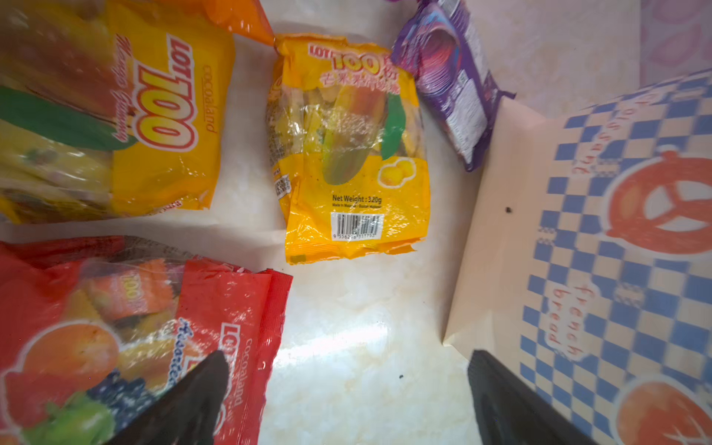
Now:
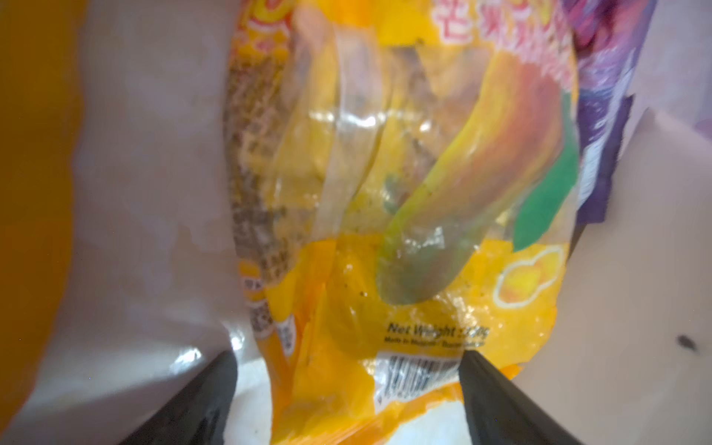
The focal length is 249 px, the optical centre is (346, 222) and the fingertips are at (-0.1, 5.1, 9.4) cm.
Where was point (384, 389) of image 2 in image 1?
[337, 232]
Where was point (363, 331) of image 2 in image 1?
[321, 196]
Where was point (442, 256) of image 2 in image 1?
[348, 161]
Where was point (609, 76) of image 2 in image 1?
[432, 84]
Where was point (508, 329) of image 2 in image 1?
[393, 200]
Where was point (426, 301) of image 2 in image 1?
[346, 183]
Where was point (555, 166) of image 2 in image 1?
[387, 121]
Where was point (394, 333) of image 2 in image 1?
[335, 200]
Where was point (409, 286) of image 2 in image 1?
[336, 175]
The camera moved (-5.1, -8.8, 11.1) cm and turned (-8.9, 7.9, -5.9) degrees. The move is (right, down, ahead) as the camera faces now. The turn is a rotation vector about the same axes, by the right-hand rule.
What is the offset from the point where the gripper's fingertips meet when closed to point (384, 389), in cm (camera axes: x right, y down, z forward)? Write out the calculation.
In image 1: (337, 232)
Lens distortion: small
Without the rotation = (337, 232) rotated by (8.9, -7.9, 5.9) degrees = (303, 190)
Shift in y = 190 - 389 = -199 px
Pixels from centre = 190 - 222 = -32 px
Depth = (focal length * move down - pixels from centre * move ahead) / shift = (249 * (-8.8) - (-32) * 11.1) / (-199) = (-2191.2 - (-355.2)) / (-199) = -1836 / (-199) = 9.2 cm
Right of the camera ~ 1.4 cm
Down from the camera ~ 5.8 cm
From the fingertips = (right, down, depth) - fingertips = (1.4, 5.8, 9.2) - (-0.1, 5.1, 9.4) = (1.5, 0.7, -0.2) cm
Is that point where the fingertips would close? yes
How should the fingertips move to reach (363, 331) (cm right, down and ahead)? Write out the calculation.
In image 1: (321, 196)
Lens distortion: small
Without the rotation = (321, 196) rotated by (8.9, -7.9, 5.9) degrees = (289, 150)
Shift in y = 150 - 331 = -181 px
Pixels from centre = 150 - 222 = -72 px
Depth = (focal length * move down - pixels from centre * move ahead) / shift = (249 * (-8.8) - (-72) * 11.1) / (-181) = (-2191.2 - (-799.2)) / (-181) = -1392 / (-181) = 7.7 cm
Right of the camera ~ 0.5 cm
Down from the camera ~ 3.2 cm
From the fingertips = (right, down, depth) - fingertips = (0.5, 3.2, 7.7) - (-0.1, 5.1, 9.4) = (0.6, -1.9, -1.7) cm
Is that point where the fingertips would close? no
